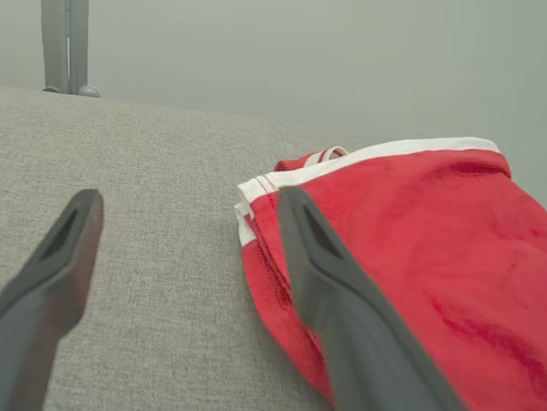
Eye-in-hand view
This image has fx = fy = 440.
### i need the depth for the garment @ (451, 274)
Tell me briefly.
Maybe 22.9 cm.

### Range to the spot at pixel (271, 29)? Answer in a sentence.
It's about 69.0 cm away.

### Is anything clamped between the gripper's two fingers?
No, the gripper's fingers are open with nothing clamped between them.

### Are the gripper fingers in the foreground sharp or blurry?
Somewhat blurry

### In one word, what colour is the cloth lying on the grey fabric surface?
Red

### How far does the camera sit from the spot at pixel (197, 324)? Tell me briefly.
About 22.7 cm from the camera.

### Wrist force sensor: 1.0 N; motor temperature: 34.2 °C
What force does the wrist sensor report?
The wrist sensor reports a force of 1.0 N.

